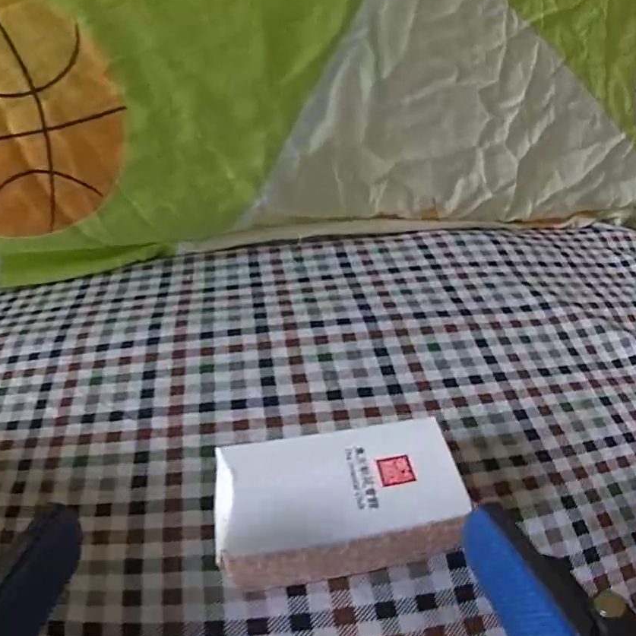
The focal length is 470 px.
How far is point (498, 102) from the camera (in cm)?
23.6
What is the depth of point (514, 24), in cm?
19.9
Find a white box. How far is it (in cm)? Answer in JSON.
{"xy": [353, 501], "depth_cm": 13.3}
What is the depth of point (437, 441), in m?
0.14
